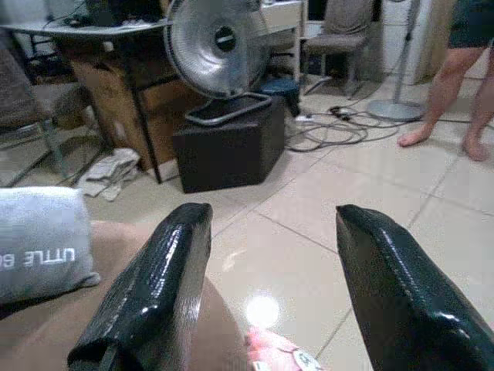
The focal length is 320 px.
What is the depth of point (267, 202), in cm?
125.9
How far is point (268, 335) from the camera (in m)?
0.52
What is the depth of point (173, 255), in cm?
6.7
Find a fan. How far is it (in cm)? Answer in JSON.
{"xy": [214, 38], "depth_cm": 115.4}
